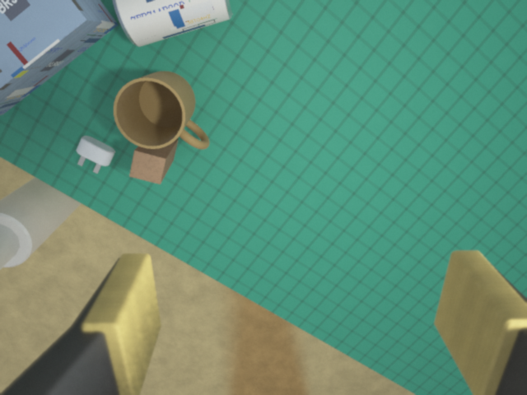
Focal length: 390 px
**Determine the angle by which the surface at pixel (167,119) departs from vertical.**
90 deg

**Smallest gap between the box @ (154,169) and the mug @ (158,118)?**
8 mm

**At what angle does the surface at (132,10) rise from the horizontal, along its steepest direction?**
3 deg

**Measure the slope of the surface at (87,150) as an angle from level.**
1 deg

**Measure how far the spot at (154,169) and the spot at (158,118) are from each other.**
108 mm

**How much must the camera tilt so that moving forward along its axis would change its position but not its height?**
68 deg

